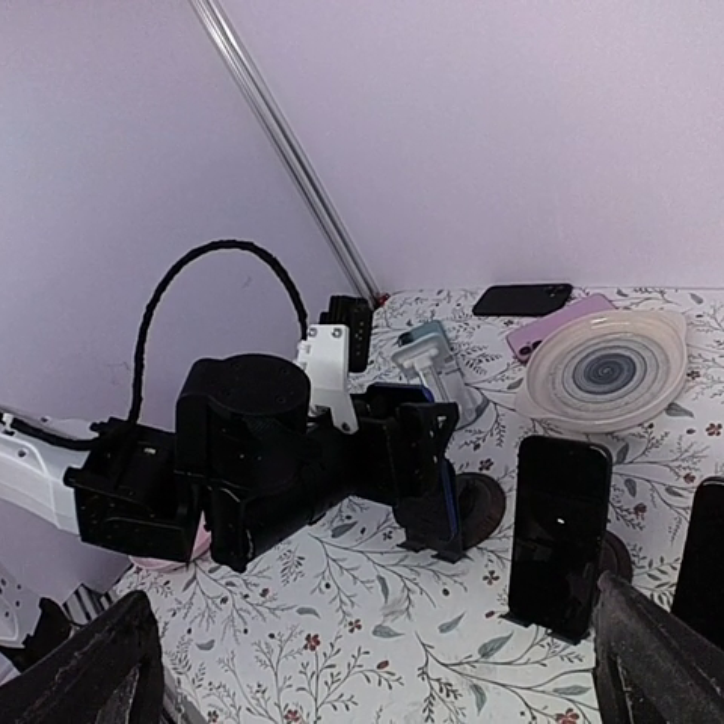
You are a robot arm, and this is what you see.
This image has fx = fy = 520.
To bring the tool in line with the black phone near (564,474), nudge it right.
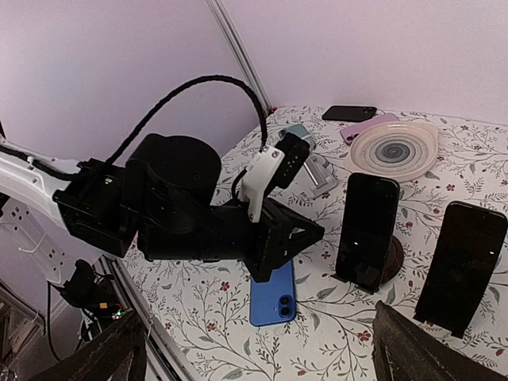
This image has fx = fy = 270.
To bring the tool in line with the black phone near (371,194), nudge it right.
